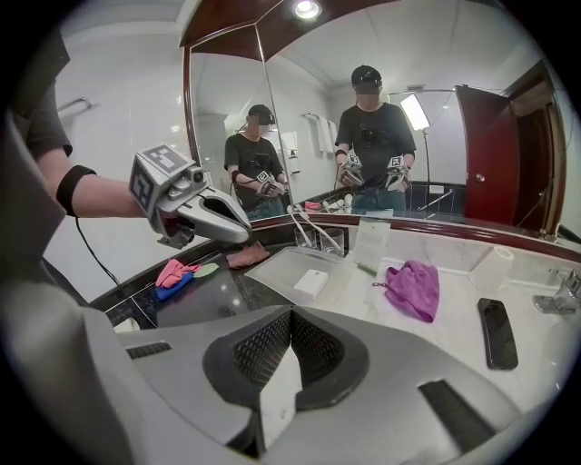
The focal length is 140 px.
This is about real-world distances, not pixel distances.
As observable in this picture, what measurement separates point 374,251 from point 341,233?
130mm

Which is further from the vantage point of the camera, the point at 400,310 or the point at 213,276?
the point at 213,276

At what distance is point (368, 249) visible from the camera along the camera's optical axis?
0.348 m

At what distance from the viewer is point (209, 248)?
59.2cm

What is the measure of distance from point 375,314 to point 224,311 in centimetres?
35.9

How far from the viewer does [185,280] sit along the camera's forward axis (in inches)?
17.24

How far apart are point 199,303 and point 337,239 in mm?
480

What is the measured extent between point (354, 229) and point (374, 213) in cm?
8.2

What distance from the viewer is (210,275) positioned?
0.480 meters

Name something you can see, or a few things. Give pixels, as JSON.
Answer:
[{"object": "thin white packet", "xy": [276, 400]}]

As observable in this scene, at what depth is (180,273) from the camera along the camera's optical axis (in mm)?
442

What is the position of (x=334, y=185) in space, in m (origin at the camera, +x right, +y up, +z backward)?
(0.498, 0.579, -1.501)

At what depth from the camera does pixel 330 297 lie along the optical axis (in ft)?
0.897

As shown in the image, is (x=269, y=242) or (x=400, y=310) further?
(x=269, y=242)

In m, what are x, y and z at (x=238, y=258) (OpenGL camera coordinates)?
(-0.220, -0.095, -0.537)

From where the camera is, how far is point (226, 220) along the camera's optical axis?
7.04 inches

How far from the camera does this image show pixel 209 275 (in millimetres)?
482
